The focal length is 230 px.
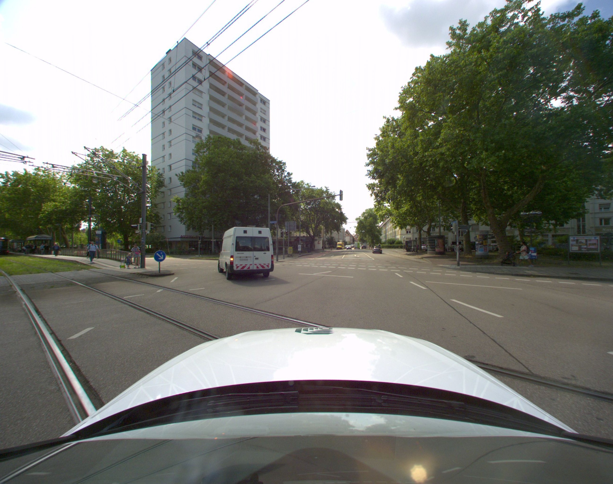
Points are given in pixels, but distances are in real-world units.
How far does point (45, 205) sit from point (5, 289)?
1982 inches

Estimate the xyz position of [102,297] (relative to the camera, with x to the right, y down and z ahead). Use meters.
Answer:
(-6.47, 1.73, 7.13)

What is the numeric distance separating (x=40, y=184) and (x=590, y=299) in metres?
76.0

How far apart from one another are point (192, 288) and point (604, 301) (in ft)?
39.8

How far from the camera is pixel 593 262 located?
15.2m

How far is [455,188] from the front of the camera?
25.1 metres

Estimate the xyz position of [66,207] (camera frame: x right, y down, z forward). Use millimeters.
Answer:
(-44151, -5975, 41497)

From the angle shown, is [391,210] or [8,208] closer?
[391,210]

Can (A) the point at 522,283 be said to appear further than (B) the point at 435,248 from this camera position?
No

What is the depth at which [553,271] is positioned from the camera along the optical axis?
12.2 meters

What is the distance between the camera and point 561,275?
36.7 ft

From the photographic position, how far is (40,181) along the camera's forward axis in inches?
1907

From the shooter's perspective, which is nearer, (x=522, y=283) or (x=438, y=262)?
(x=522, y=283)

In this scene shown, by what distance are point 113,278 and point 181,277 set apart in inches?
135

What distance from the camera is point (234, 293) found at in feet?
23.6

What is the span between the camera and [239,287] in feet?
28.0

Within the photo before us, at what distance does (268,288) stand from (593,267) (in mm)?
18499

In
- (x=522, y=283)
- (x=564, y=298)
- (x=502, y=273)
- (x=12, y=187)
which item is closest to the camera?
(x=564, y=298)

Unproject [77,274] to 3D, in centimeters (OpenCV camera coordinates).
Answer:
(-1385, 195, 1360)

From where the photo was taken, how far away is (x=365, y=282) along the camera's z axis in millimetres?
8883

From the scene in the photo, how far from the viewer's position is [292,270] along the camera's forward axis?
13.7 meters

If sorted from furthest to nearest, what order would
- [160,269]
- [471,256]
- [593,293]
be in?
[471,256] > [160,269] > [593,293]

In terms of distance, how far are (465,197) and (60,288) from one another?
33.7 m
